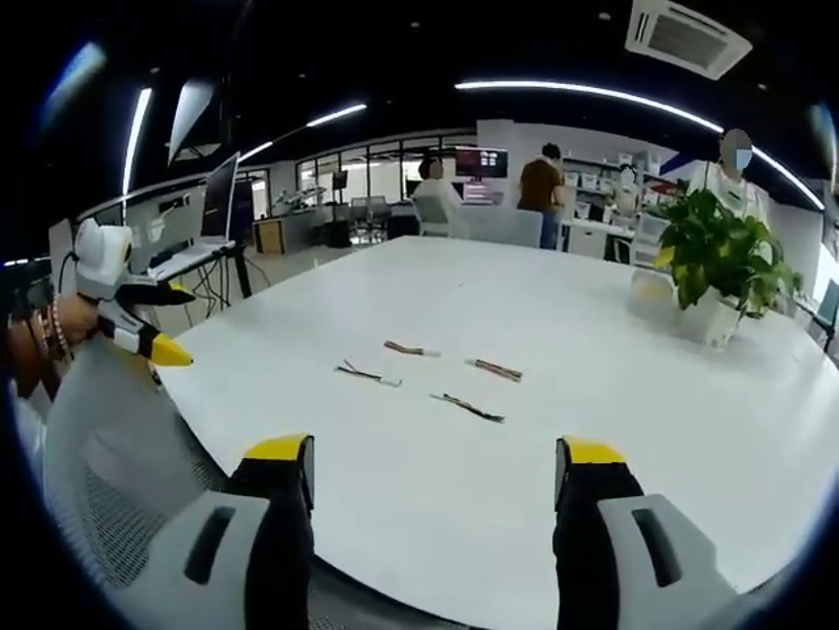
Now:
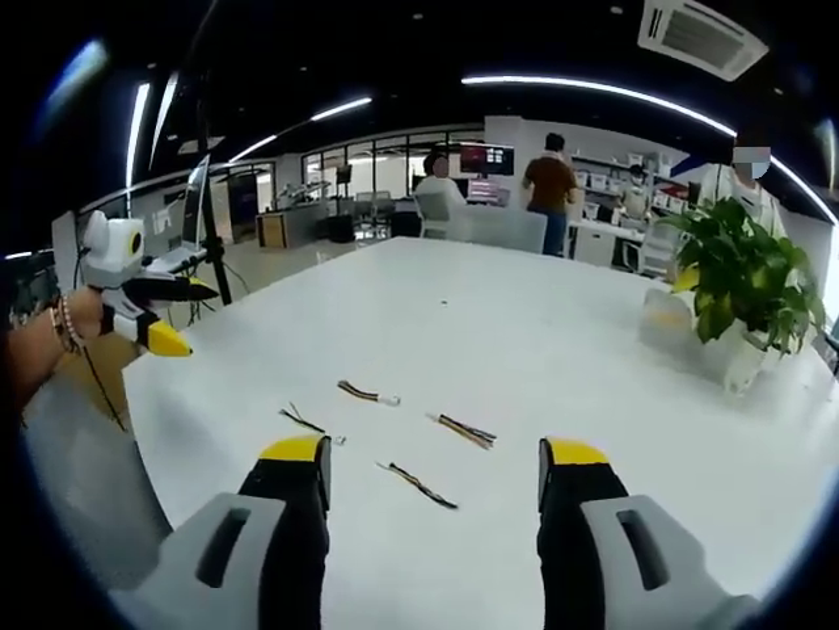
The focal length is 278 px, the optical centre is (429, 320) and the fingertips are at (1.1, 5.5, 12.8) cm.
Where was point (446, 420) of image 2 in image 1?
[483, 363]
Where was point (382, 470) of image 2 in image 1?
[436, 400]
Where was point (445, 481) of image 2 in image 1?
[489, 402]
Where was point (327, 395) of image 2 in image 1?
[377, 352]
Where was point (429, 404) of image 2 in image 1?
[465, 353]
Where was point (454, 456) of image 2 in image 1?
[493, 386]
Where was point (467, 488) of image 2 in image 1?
[508, 408]
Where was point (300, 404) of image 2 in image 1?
[353, 360]
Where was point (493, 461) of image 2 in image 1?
[524, 390]
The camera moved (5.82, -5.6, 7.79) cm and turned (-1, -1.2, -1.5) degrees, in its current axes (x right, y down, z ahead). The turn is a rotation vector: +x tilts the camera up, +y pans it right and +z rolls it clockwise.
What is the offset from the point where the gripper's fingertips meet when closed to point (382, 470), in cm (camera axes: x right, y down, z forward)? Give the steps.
In image 1: (436, 400)
Lens distortion: too large to triangulate
Depth by eye ≈ 23.5 cm
Right of the camera ≈ -4.5 cm
Down from the camera ≈ 14.3 cm
Offset = (right, down, depth) - fingertips = (-4.5, 14.3, 23.5) - (1.1, 5.5, 12.8) = (-5.6, 8.8, 10.7) cm
Would the fingertips close on that exact spot? no
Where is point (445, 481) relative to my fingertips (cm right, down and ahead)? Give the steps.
In image 1: (489, 402)
Lens distortion: too large to triangulate
Depth by eye ≈ 22.6 cm
Right of the camera ≈ 1.4 cm
Down from the camera ≈ 14.8 cm
Offset = (right, down, depth) - fingertips = (1.4, 14.8, 22.6) - (1.1, 5.5, 12.8) = (0.3, 9.3, 9.8) cm
Would the fingertips close on that exact spot? no
